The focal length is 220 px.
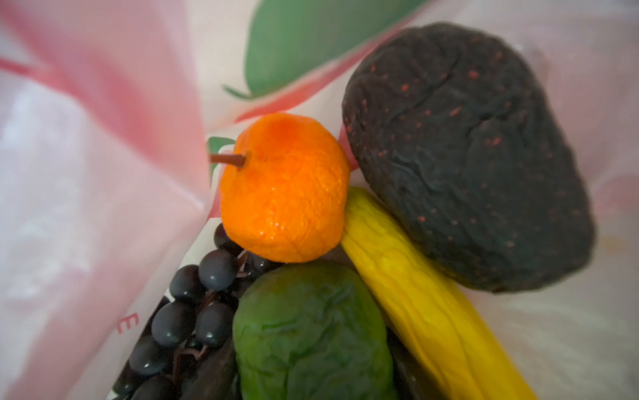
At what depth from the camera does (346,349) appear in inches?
2.58

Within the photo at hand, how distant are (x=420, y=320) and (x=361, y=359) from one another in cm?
2.2

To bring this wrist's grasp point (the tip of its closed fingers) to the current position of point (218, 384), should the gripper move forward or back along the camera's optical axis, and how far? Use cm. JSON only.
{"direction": "back", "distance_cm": 2.9}

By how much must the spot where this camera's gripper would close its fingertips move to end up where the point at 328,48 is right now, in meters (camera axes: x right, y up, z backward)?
(0.011, 0.143, -0.042)

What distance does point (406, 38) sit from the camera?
6.7cm

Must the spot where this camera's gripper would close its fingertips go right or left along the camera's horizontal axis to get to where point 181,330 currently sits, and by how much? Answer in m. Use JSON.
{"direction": "left", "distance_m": 0.061}

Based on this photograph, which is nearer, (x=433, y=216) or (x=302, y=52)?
(x=433, y=216)

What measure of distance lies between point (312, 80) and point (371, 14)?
4.5 cm

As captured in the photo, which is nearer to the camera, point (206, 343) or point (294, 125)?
point (294, 125)

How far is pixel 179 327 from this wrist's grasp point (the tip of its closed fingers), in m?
0.063

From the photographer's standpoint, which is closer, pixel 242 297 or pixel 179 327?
pixel 242 297

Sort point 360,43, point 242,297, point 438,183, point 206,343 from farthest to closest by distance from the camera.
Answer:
1. point 360,43
2. point 206,343
3. point 242,297
4. point 438,183

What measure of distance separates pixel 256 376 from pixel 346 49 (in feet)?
0.501

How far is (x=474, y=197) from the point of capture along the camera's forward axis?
5.7 cm

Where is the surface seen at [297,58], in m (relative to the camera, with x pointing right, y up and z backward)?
(-0.010, 0.093, -0.147)

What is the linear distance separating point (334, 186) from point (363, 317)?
0.134 feet

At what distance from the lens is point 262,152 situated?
0.077 metres

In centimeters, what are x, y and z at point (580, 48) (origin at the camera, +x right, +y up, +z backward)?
(10.0, 5.7, -8.4)

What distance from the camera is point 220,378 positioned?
67 mm

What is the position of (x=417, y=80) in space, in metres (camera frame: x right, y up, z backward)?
(0.029, 0.034, -0.063)

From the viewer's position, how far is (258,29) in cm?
16.7

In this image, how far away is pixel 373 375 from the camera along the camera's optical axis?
0.065 metres

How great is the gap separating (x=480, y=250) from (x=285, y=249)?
0.187 ft

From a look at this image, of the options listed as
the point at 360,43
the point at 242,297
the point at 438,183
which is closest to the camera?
the point at 438,183

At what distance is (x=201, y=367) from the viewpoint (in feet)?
0.344

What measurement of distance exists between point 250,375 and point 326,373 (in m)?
0.022

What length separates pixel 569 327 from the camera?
0.077 m
